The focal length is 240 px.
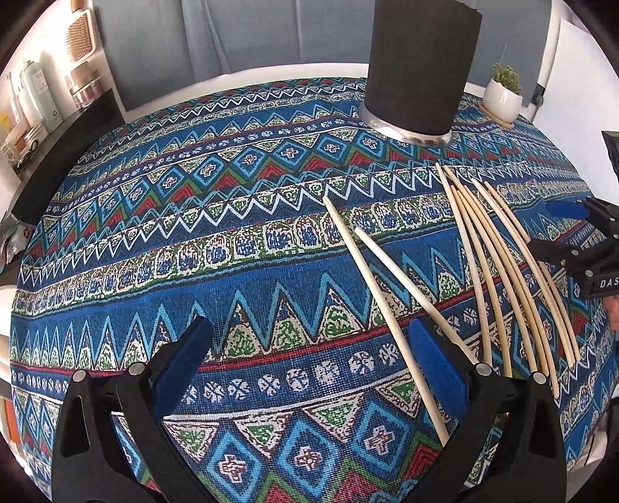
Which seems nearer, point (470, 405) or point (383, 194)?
point (470, 405)

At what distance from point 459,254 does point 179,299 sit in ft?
0.58

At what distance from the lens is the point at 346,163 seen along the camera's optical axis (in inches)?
7.20

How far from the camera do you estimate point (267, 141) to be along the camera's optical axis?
7.96 inches

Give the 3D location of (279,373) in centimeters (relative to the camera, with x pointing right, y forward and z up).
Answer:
(-1.4, 10.2, -5.7)

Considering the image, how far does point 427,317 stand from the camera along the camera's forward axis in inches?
4.54

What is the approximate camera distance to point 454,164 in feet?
0.61

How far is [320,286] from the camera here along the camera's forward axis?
0.416 ft

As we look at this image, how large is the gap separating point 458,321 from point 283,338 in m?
0.10

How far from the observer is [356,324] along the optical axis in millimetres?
115

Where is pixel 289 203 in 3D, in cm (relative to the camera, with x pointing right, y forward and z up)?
(-1.3, 16.0, 3.3)

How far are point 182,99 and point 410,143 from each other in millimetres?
440

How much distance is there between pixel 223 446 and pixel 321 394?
57 mm

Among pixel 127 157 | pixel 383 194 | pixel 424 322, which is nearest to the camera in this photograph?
pixel 424 322

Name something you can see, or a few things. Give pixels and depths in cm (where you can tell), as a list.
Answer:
- tall black cylindrical holder [420,65]: 14.1 cm
- dark shelf [63,148]
- patterned tablecloth [193,240]: 14.3 cm

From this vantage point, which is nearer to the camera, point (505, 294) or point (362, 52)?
point (505, 294)

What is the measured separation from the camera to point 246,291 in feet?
0.41

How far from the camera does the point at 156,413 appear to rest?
0.166ft
